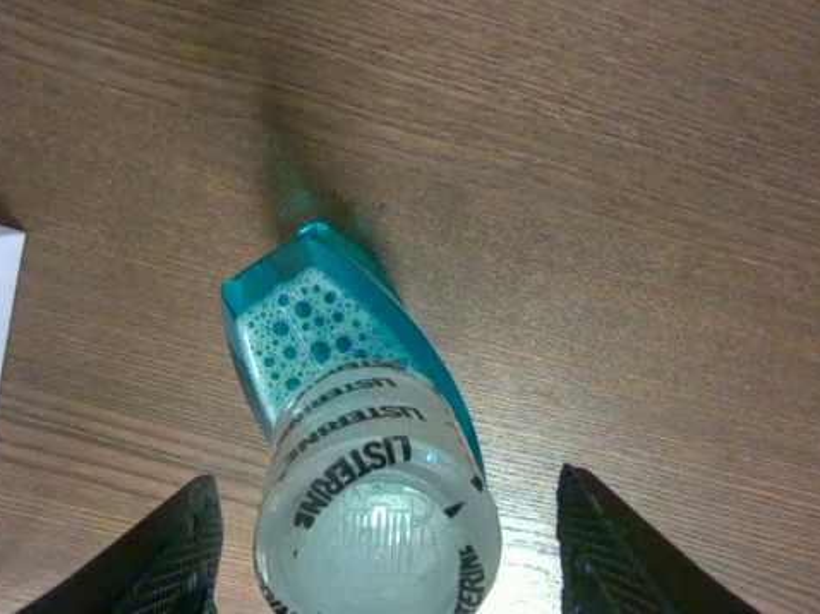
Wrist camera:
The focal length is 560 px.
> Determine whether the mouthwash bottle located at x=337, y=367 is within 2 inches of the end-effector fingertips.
yes
